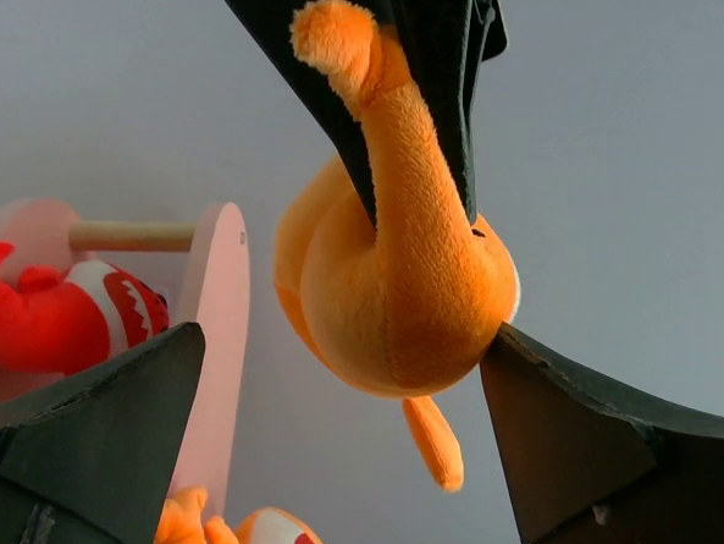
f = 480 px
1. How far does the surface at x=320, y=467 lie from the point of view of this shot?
60 centimeters
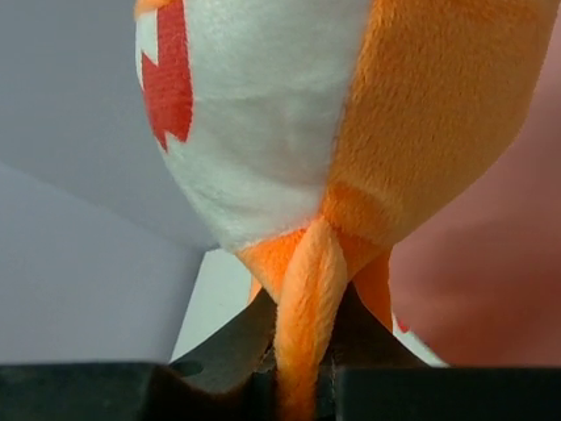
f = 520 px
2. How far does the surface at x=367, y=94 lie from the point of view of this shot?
9 centimeters
